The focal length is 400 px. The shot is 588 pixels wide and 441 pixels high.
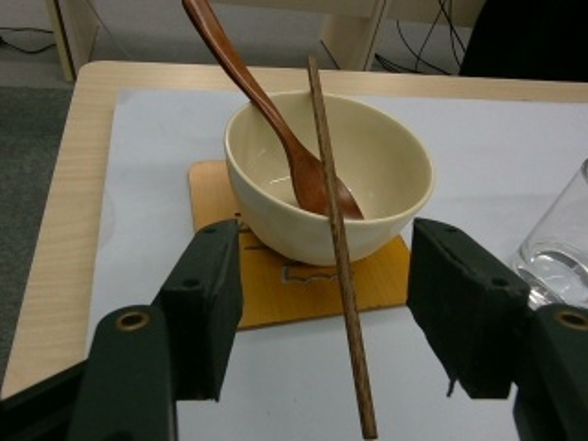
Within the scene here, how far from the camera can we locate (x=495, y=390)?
0.076 metres

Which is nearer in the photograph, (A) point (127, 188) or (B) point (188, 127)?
(A) point (127, 188)

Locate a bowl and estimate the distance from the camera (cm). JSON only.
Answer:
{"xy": [383, 173], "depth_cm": 26.8}

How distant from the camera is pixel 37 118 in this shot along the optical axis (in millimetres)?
1344

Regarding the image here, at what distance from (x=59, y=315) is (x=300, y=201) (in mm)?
153

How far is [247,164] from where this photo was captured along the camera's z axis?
257 mm

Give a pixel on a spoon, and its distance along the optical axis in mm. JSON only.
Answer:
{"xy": [309, 180], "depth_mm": 246}

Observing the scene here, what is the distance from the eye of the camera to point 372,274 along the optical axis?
0.826 ft

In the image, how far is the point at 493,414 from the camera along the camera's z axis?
8.10 inches

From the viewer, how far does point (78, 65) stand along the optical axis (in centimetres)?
152.6

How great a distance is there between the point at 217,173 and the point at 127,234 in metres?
0.080

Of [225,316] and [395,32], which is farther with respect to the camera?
[395,32]

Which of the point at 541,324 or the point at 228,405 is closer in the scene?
the point at 541,324

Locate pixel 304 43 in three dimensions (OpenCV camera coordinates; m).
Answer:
(0.056, -0.979, 2.195)

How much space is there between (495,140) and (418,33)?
84.17 inches

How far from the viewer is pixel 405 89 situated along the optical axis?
49.3 cm

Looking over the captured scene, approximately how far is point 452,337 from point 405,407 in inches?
5.58

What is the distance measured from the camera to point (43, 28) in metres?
1.786

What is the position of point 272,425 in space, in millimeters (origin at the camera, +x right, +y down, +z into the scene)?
(-10, 96, 185)
